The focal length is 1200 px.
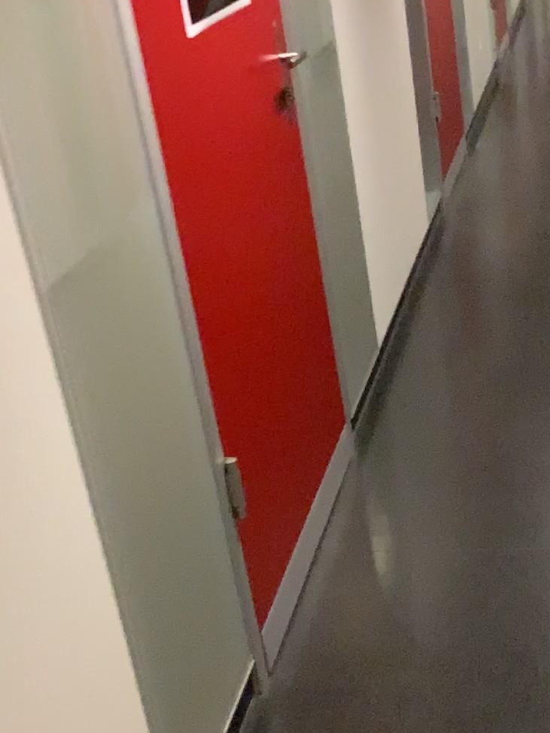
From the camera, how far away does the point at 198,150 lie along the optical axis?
221 centimetres

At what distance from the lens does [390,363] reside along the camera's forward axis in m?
3.76

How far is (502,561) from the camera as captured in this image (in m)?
2.62

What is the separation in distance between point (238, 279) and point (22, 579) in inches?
42.7

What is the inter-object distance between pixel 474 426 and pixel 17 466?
200 centimetres

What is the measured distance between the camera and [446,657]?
234 centimetres

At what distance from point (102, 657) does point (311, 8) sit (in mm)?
1963

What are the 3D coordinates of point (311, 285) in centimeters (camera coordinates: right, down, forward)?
(9, -20, 294)

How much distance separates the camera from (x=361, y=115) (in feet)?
12.0

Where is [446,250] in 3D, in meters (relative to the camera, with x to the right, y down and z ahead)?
(0.69, -0.46, 4.82)

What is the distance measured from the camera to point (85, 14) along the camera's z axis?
5.70 ft

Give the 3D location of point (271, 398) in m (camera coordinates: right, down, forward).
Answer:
(-0.01, 0.07, 2.58)

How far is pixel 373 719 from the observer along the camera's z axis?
7.22 ft

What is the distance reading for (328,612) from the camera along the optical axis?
2.54 meters

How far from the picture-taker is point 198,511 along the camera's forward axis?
6.98 feet
